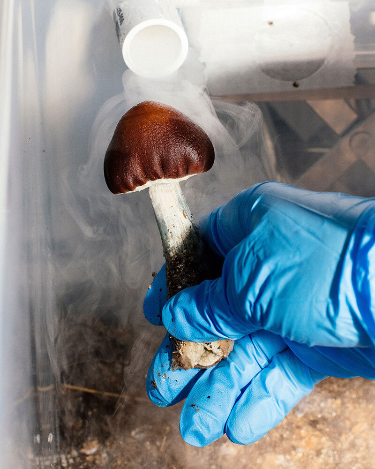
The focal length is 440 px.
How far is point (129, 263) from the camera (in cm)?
30.7
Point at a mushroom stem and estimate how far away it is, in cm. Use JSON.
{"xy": [183, 268], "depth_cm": 23.5}
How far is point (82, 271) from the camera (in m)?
0.308
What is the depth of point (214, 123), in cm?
31.2
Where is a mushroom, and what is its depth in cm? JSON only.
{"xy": [160, 170], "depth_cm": 21.2}
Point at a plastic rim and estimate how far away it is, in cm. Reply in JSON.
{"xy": [172, 64], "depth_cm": 29.2}
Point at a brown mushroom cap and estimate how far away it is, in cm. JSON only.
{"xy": [154, 147], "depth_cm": 20.7}
